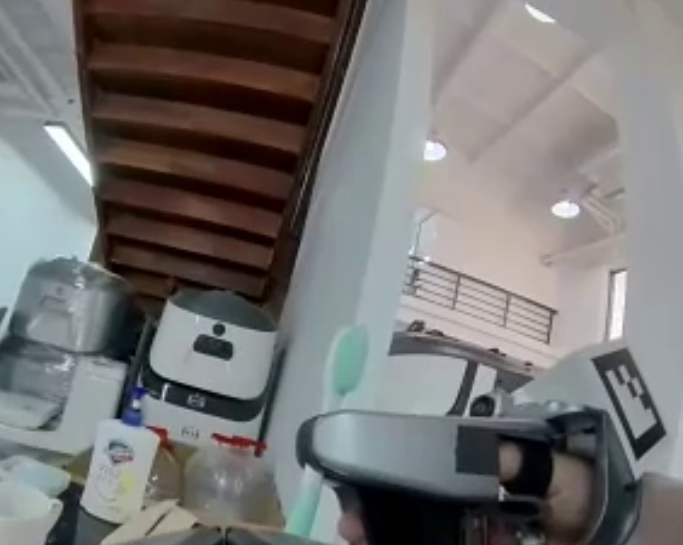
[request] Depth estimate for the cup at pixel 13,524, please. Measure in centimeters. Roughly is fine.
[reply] 18 centimeters
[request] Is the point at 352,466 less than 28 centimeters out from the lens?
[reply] Yes
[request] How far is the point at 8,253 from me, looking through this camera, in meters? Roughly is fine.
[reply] 2.57 meters
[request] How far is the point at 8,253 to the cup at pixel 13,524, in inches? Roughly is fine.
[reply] 147 inches
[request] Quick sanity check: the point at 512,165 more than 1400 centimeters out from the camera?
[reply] No
